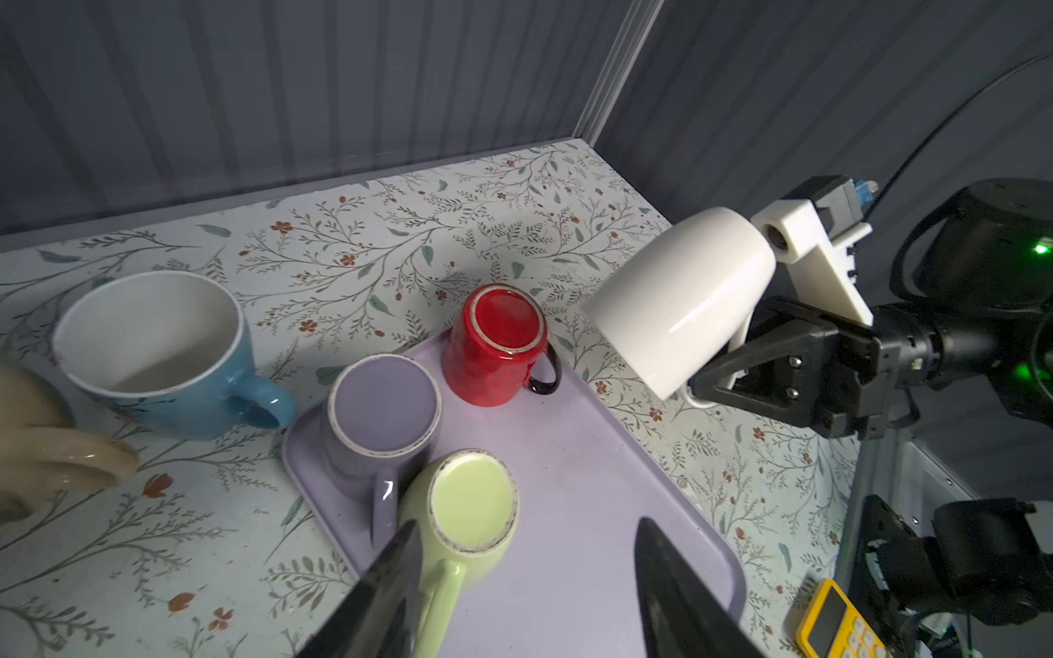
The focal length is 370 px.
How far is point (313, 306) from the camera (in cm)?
36.8
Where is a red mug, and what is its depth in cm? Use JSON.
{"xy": [499, 336], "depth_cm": 32.2}
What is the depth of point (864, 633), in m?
0.370
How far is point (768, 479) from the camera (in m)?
0.457
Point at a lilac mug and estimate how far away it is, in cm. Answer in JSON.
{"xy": [381, 414], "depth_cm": 25.1}
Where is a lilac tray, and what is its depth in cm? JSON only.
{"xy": [553, 604], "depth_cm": 30.1}
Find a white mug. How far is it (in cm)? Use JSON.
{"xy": [671, 307], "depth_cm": 21.2}
